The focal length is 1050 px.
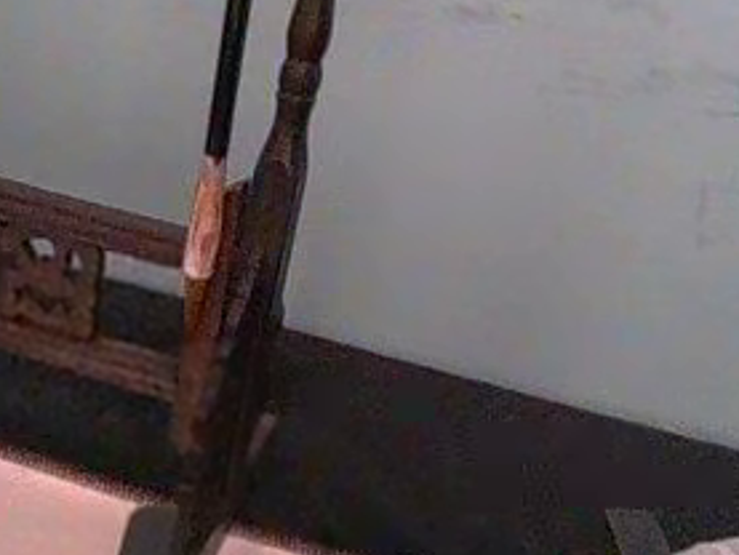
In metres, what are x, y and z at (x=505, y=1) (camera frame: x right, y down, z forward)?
(0.057, -0.115, 0.432)

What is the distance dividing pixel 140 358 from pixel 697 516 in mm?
232

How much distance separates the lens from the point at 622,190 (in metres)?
0.45

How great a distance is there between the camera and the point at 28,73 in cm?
49.1

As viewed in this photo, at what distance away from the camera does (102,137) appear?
1.623 feet

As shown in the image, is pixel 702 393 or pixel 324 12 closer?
pixel 324 12

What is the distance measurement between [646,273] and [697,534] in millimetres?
113

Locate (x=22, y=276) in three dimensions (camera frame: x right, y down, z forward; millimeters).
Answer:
(-112, -1, 338)

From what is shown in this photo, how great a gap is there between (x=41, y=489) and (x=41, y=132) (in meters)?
0.21

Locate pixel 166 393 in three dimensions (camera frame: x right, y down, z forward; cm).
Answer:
(-6.4, 3.6, 33.2)

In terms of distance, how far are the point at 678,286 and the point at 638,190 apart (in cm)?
4.7

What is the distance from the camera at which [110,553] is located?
34.0 cm

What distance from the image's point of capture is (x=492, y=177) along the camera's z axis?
463 millimetres

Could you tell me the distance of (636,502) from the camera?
0.42m

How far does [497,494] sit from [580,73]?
0.17m

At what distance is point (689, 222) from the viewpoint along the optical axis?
1.482 feet

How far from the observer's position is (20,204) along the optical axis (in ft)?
1.08

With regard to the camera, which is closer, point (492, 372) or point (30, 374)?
point (30, 374)

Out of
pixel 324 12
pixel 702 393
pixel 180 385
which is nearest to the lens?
pixel 324 12

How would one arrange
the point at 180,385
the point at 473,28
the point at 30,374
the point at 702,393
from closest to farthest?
the point at 180,385 < the point at 30,374 < the point at 473,28 < the point at 702,393

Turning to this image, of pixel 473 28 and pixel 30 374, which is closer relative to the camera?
pixel 30 374

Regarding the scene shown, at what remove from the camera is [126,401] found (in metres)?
0.41

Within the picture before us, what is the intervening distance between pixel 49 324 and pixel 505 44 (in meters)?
0.22
